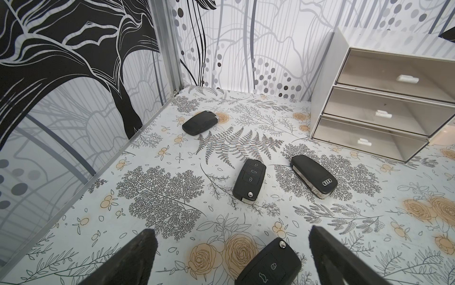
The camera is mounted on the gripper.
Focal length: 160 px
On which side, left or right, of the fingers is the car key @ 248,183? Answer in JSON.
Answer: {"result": "right"}
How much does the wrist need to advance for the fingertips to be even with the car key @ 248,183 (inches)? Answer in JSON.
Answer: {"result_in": 4.2}
